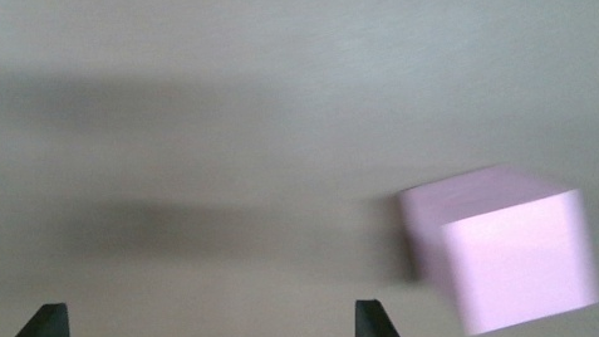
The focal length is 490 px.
Question: Would the gripper still be short of the pink block at [500, 235] after advancing 30 mm in the direction it points?
Options: Yes | No
Answer: Yes

Question: Sideways distance, fingertips to the pink block at [500, 235]?
Options: right: 136 mm | left: 136 mm
Answer: right: 136 mm

